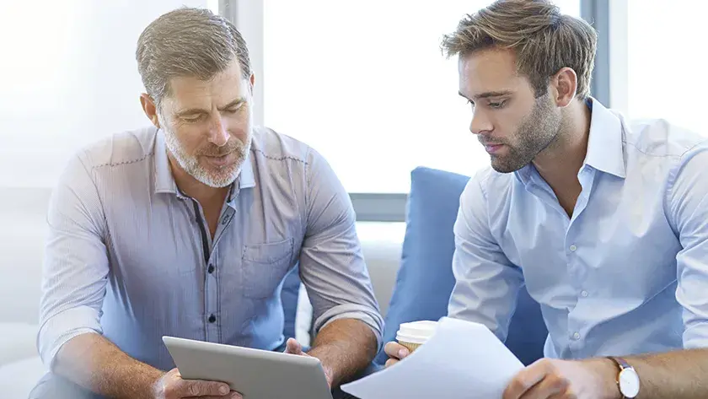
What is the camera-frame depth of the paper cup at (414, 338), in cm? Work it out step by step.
Opposite edges: (402, 345), (434, 321)
True size across the line of sight ≈ 6.6 cm
Size in the image = √((434 − 402)² + (345 − 321)²) = 40 px
Focal length ≈ 800 px
Depth = focal length × true size / size in the image = 800 × 6.6 / 40 = 132.0 cm
